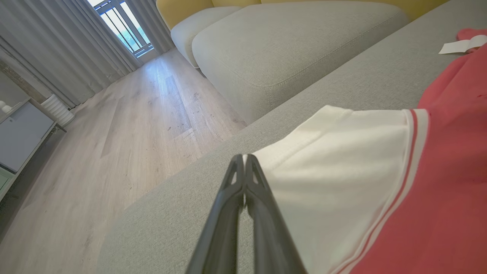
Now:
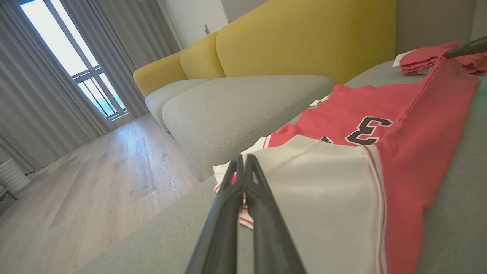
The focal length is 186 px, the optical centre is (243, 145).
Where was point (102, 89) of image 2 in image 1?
[125, 21]
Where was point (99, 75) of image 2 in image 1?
[121, 5]
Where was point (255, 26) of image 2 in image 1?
out of view
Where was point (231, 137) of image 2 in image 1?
[280, 76]
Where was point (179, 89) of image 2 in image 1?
[208, 19]
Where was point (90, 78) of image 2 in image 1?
[112, 8]
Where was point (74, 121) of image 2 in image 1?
[102, 57]
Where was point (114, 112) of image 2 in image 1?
[139, 47]
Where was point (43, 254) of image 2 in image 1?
[100, 178]
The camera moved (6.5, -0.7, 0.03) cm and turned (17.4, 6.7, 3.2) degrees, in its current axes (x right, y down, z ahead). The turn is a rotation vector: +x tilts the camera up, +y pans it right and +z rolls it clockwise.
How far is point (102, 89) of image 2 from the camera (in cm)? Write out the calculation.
Same point in image 1: (125, 21)
Lens distortion: small
Corrected for the turn = (125, 21) rotated by (-17.4, -6.7, -3.2) degrees = (106, 91)
Shift in x = 106 - 102 = 4 px, too small to triangulate
Depth by eye ~ 292.4 cm
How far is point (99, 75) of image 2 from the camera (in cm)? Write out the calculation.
Same point in image 1: (121, 5)
Lens distortion: too large to triangulate
Depth by eye ~ 285.8 cm
